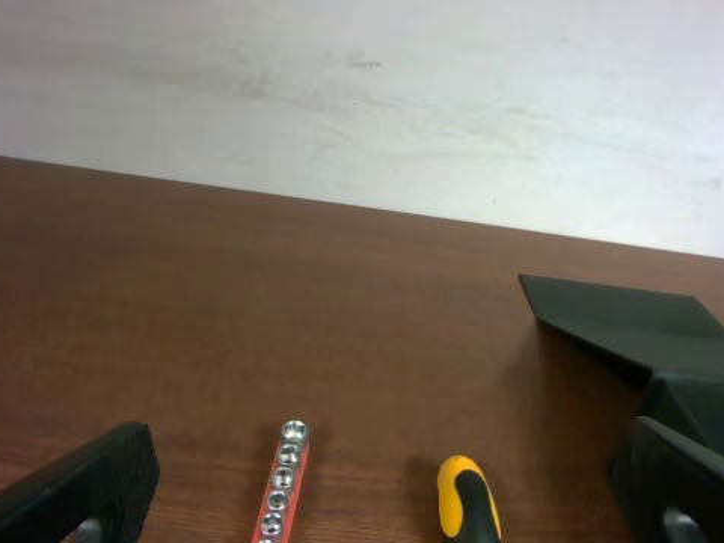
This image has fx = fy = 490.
how far away is the point at (344,180) from the camera in this shot
Answer:
61.8 cm
What distance separates the point at (130,122) from the camera?
Answer:
59.2 cm
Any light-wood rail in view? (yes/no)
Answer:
no
Point to the pale wall. Write "not visible" for anything that's not in the picture.
Answer:
(389,106)
